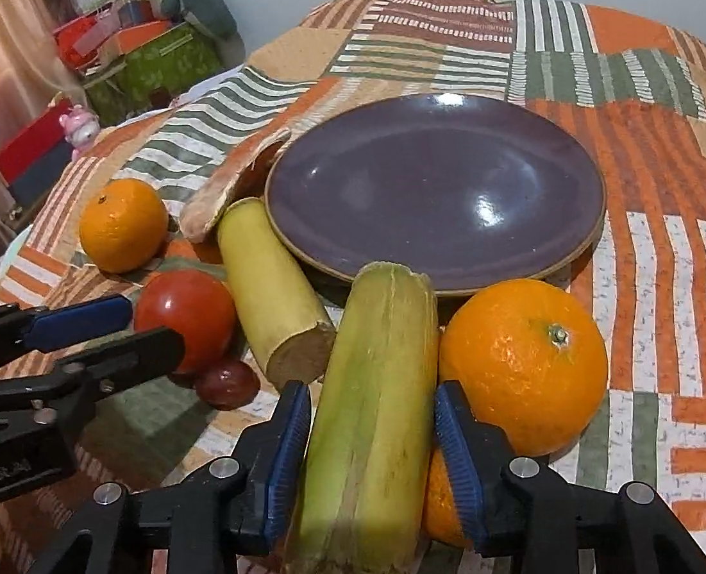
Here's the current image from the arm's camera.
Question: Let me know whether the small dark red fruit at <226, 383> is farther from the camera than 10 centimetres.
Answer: Yep.

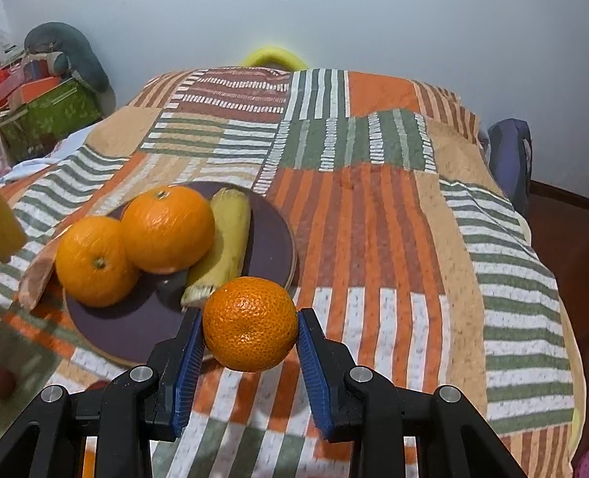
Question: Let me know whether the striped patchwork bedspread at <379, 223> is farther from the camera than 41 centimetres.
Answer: Nope.

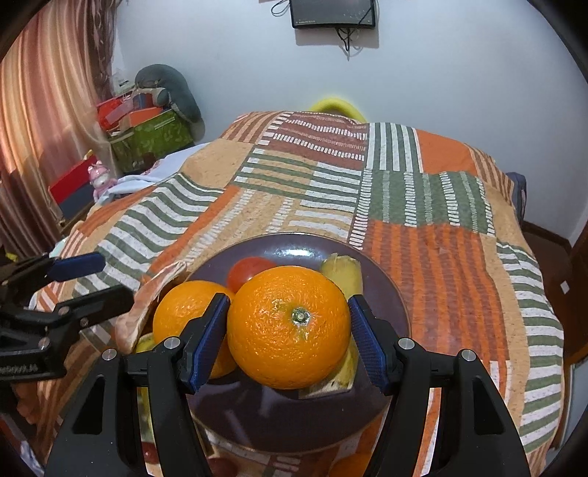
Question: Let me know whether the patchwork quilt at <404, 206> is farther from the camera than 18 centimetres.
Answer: Yep.

